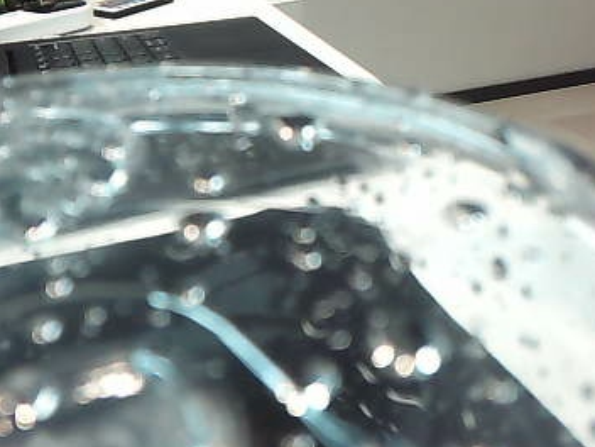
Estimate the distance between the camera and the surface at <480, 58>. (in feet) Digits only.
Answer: 8.3
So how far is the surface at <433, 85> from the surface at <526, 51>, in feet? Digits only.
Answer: 1.2
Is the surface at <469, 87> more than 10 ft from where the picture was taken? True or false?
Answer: False
